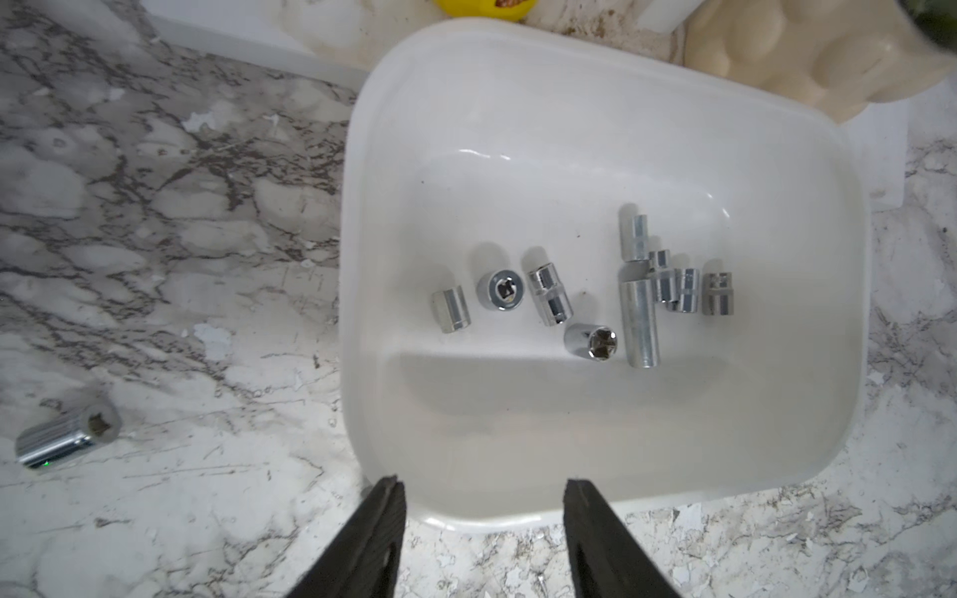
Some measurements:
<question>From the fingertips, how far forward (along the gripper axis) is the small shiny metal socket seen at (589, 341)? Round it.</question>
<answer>Still 8 cm.</answer>
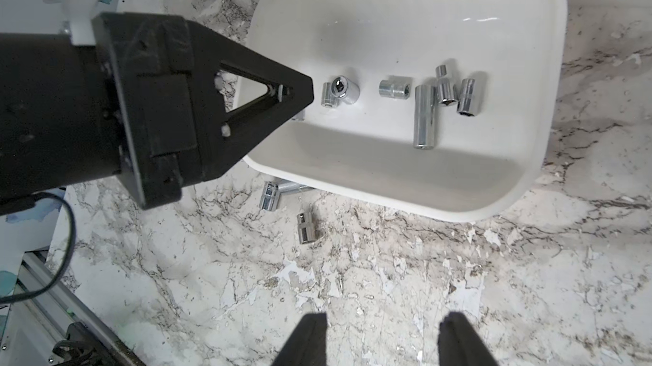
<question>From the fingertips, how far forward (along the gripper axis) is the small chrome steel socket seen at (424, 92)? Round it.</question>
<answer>Still 19 cm.</answer>
